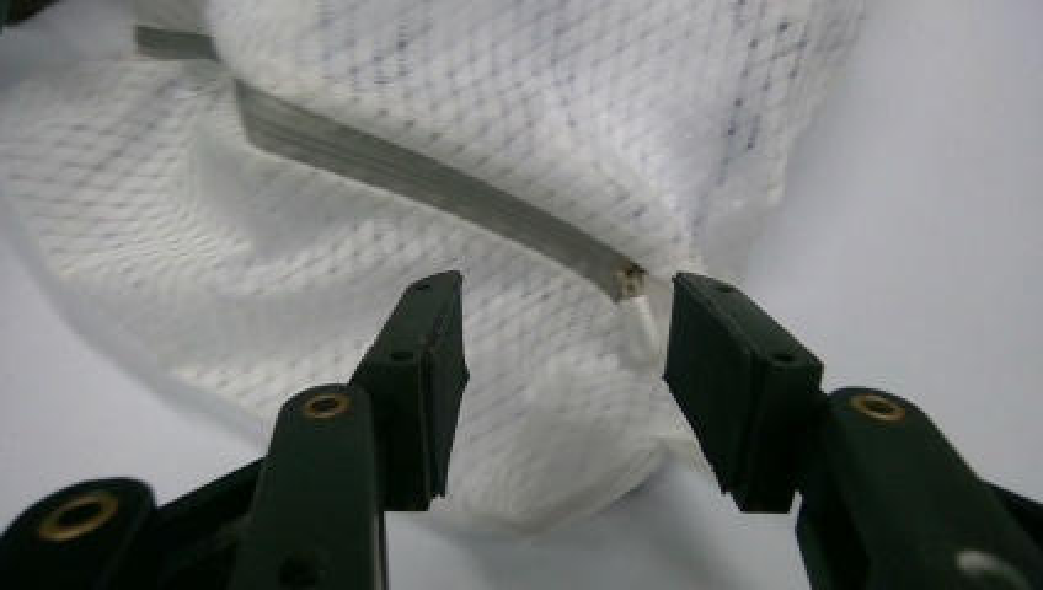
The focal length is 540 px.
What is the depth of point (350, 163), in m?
0.153
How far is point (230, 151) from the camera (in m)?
0.166
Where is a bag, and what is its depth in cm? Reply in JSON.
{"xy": [338, 148], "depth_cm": 15.1}
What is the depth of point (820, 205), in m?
0.201
